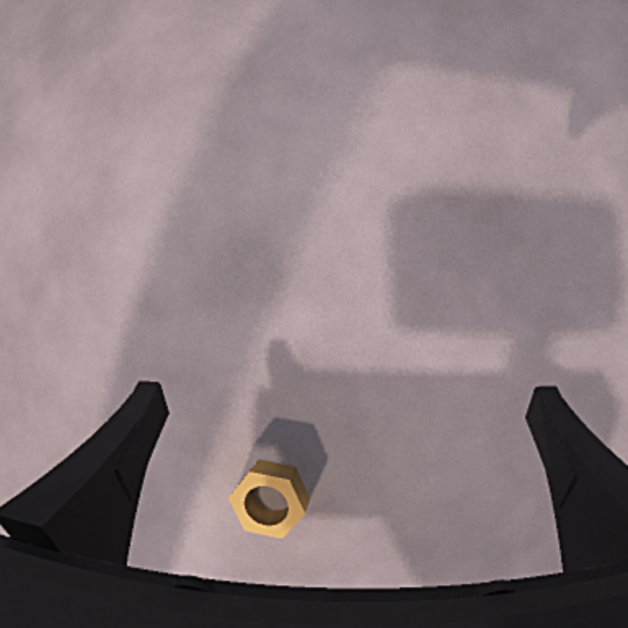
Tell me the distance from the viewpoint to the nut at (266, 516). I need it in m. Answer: ~0.168 metres
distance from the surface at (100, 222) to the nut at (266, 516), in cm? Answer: ~13.8 centimetres
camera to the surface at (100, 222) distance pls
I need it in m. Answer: ~0.179 metres
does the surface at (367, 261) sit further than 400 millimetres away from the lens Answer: no
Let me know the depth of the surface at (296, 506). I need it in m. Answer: ~0.159 metres
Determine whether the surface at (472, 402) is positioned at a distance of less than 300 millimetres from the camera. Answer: yes
